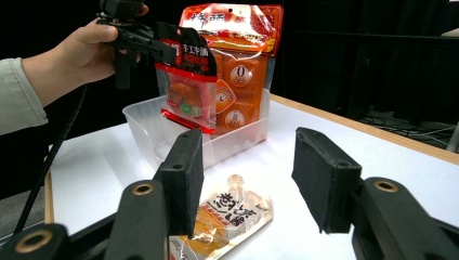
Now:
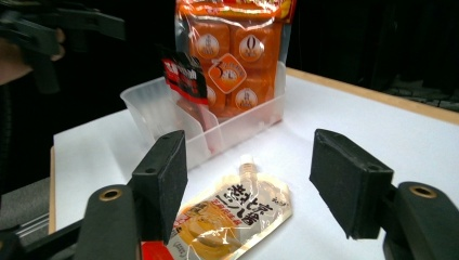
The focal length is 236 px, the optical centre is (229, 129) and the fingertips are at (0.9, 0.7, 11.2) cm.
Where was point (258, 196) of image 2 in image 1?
[243, 203]
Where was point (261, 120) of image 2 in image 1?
[247, 139]
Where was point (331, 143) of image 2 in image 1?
[309, 141]
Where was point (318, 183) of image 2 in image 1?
[299, 180]
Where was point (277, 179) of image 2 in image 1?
[260, 190]
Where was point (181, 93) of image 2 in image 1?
[178, 111]
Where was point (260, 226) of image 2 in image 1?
[245, 227]
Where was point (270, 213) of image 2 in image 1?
[253, 217]
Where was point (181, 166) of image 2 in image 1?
[199, 164]
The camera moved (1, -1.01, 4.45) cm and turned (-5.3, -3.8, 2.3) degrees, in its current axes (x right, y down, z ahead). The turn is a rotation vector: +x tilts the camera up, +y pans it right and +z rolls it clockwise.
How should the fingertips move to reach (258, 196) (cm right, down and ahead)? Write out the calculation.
Match in image 1: (243, 203)
Lens distortion: small
Without the rotation = (243, 203) rotated by (5.3, 3.8, -2.3) degrees = (261, 179)
Disparity in y = 179 - 196 = -17 px
Pixels from centre = 179 - 129 = 50 px
Depth = (focal length * move down - pixels from centre * move ahead) / disparity = (236 * (-1.01) - 50 * 4.45) / (-17) = (-238.36 - 222.5) / (-17) = -460.86 / (-17) = 27.1 cm
Right of the camera = (x - centre x) * depth / focal length = (258 - 229) * 27.1 / 236 = 3.3 cm
Down from the camera = (y - centre y) * depth / focal length = (196 - 129) * 27.1 / 236 = 7.7 cm
Offset = (right, down, depth) - fingertips = (3.3, 7.7, 27.1) - (0.9, 0.7, 11.2) = (2.4, 7.0, 15.9) cm
Is that point where the fingertips would close? no
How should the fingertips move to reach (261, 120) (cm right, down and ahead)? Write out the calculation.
Match in image 1: (247, 139)
Lens distortion: small
Without the rotation = (247, 139) rotated by (5.3, 3.8, -2.3) degrees = (263, 116)
Disparity in y = 116 - 120 = -4 px, too small to triangulate
Estimated depth ≈ 36.5 cm
Right of the camera = (x - centre x) * depth / focal length = (261 - 229) * 36.5 / 236 = 4.9 cm
Down from the camera = (y - centre y) * depth / focal length = (120 - 129) * 36.5 / 236 = -1.4 cm
Offset = (right, down, depth) - fingertips = (4.9, -1.4, 36.5) - (0.9, 0.7, 11.2) = (4.0, -2.1, 25.3) cm
Is that point where the fingertips would close? no
